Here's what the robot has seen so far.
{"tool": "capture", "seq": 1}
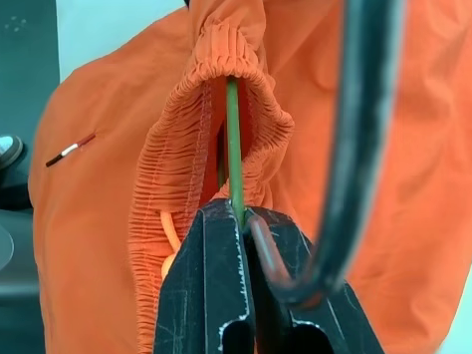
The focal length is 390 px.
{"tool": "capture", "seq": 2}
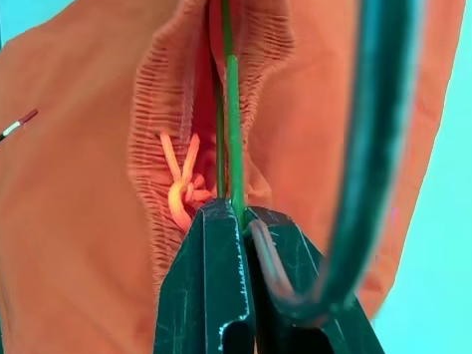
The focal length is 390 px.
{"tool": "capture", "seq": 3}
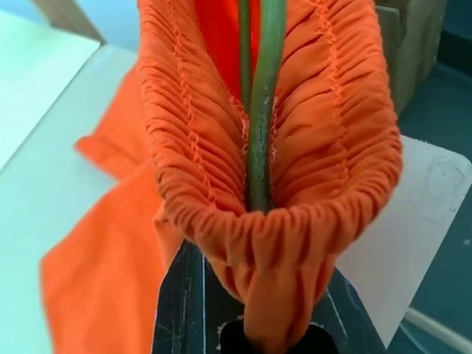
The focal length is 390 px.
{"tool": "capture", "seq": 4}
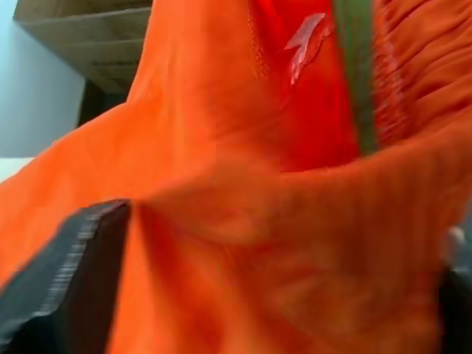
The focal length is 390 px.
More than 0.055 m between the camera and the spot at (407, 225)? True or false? true
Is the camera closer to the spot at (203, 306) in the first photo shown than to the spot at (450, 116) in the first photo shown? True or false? true
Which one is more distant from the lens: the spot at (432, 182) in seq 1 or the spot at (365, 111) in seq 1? My answer is the spot at (432, 182) in seq 1.
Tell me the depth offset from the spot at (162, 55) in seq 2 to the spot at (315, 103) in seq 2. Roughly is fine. by 0.08 m
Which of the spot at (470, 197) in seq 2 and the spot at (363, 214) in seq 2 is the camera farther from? I'd go with the spot at (470, 197) in seq 2.
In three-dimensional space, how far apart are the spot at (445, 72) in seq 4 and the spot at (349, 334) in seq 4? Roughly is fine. About 0.06 m apart.
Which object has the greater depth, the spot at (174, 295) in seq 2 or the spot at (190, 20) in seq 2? The spot at (190, 20) in seq 2 lies farther out.
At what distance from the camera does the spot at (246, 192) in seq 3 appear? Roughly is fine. Close to 0.07 m.
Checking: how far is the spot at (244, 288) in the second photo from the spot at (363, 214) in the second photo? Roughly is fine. Approximately 0.02 m.
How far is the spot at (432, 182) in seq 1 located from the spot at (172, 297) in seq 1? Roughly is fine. roughly 0.21 m
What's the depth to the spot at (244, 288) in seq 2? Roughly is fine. Around 0.06 m.
